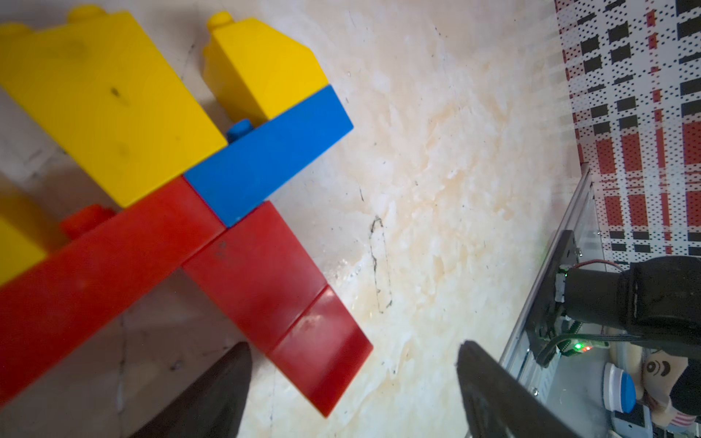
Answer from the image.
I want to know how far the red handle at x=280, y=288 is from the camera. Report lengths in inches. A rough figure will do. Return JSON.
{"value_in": 3}
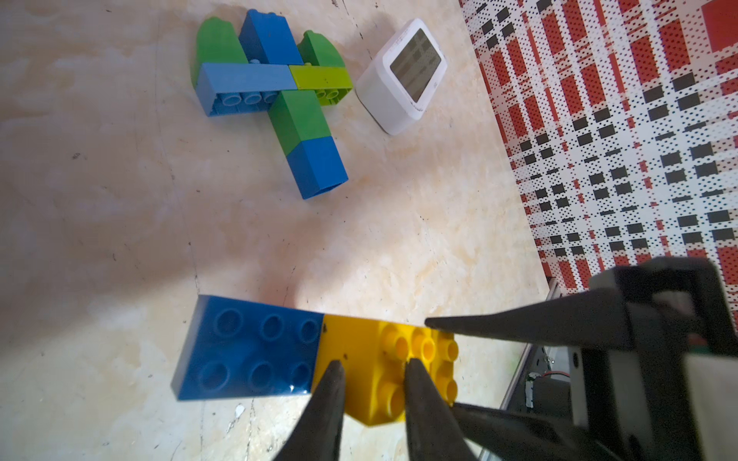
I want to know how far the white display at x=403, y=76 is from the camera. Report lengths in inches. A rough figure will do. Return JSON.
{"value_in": 11}
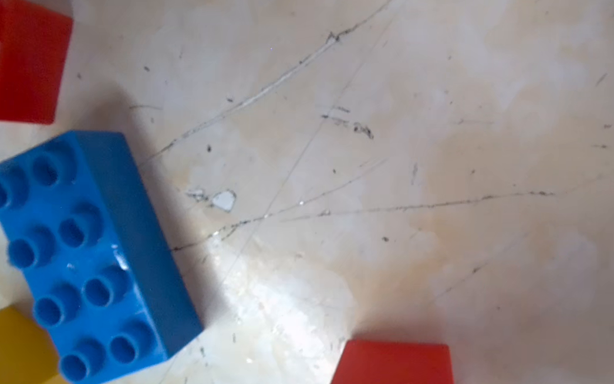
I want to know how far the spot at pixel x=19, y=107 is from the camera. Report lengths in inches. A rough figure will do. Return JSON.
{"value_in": 5}
